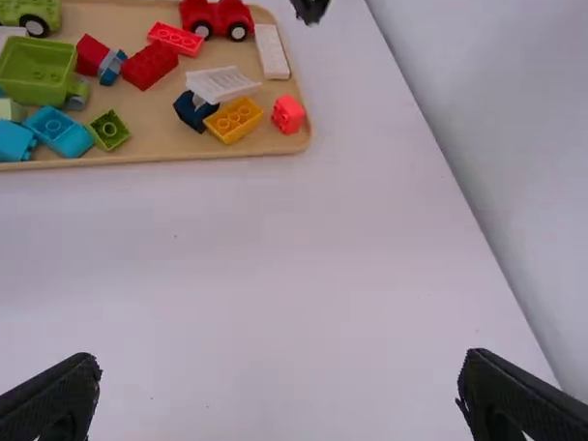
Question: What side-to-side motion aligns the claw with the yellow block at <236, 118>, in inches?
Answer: 2.0 in left, more or less.

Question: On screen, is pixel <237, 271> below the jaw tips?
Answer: No.

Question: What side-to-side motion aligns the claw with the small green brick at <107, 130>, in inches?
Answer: 7.1 in left, more or less.

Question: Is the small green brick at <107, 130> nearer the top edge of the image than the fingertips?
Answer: Yes.

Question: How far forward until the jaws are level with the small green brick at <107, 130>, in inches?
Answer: Something like 13.0 in.

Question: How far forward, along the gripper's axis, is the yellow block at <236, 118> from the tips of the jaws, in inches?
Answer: 14.6 in in the pointing direction.

